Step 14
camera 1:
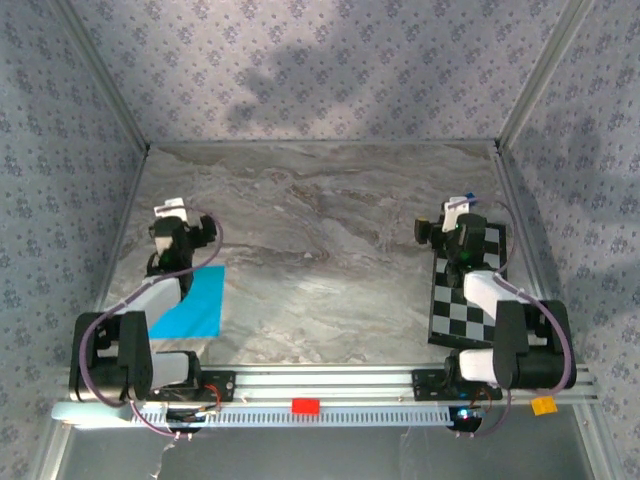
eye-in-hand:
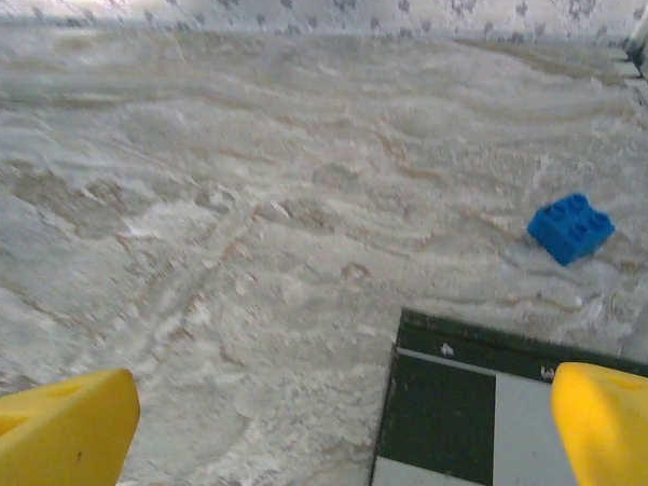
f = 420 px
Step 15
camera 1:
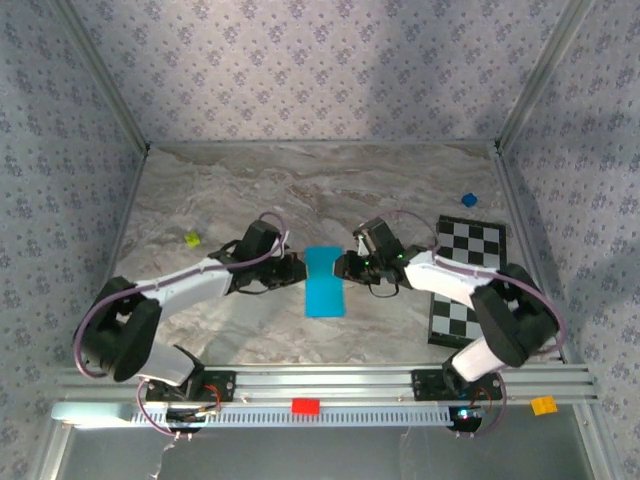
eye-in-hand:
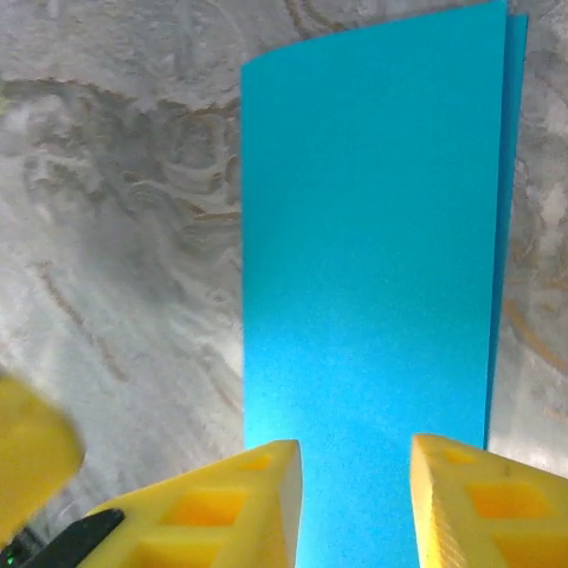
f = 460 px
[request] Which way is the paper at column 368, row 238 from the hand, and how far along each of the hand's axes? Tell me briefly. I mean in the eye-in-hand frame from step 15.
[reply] Estimate: 0.4 centimetres to the right, 2.3 centimetres up and 6.7 centimetres forward.
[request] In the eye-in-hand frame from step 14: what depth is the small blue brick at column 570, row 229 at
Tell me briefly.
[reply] Estimated at 23.7 centimetres.
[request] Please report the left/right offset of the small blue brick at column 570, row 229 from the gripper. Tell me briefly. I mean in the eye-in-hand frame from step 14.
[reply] That's 13.0 centimetres to the right.
